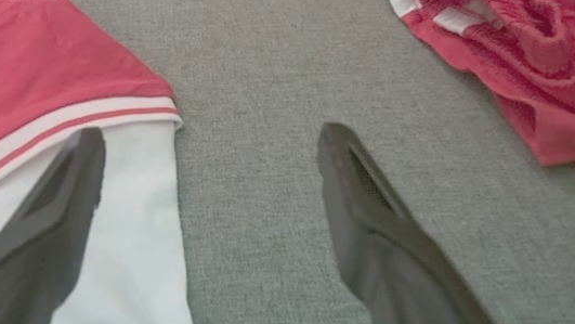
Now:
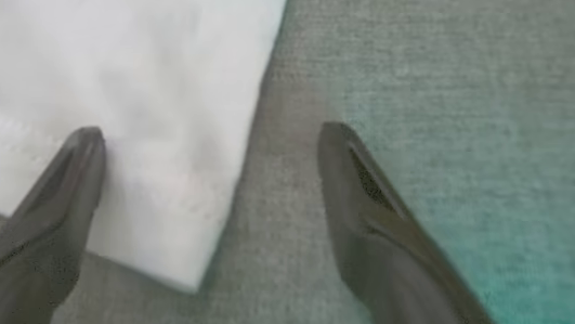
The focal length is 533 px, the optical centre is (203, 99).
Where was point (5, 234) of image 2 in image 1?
on the gripper
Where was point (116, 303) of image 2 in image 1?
out of view
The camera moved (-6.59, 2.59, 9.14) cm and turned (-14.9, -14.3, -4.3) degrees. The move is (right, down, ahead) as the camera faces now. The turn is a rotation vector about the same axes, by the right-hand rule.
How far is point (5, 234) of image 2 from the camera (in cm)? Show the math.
Same point in image 1: it moves with the camera, so can't triangulate
Estimated depth ≈ 8.1 cm
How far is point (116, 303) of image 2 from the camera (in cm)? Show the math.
Same point in image 1: out of view, so can't triangulate
Estimated depth ≈ 9.2 cm
